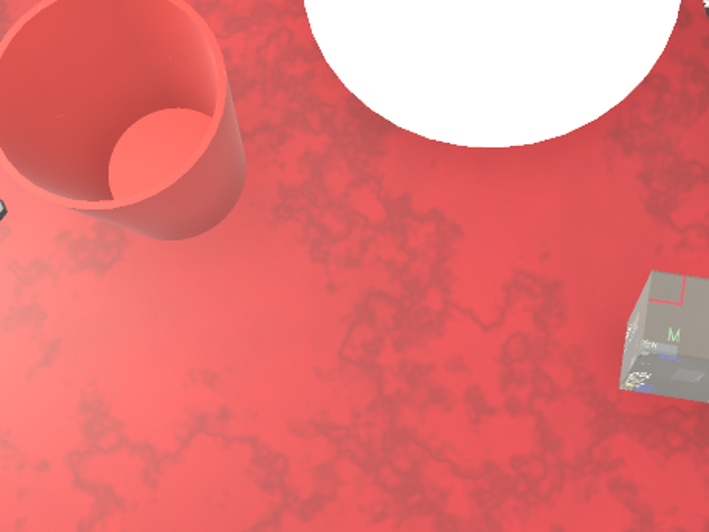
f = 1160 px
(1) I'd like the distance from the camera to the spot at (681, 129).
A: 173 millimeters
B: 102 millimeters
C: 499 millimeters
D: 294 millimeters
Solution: C
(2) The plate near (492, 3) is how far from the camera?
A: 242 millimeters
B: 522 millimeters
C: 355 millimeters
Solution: B
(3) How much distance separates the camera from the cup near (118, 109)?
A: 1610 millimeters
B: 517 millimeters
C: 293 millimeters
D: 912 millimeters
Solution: B
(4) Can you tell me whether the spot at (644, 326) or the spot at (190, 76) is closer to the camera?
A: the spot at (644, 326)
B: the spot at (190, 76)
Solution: A
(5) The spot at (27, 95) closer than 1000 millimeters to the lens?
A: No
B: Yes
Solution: B
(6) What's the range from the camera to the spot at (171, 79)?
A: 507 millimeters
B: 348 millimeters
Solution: A
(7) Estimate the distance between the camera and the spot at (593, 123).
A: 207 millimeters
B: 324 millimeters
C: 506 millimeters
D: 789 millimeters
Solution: C
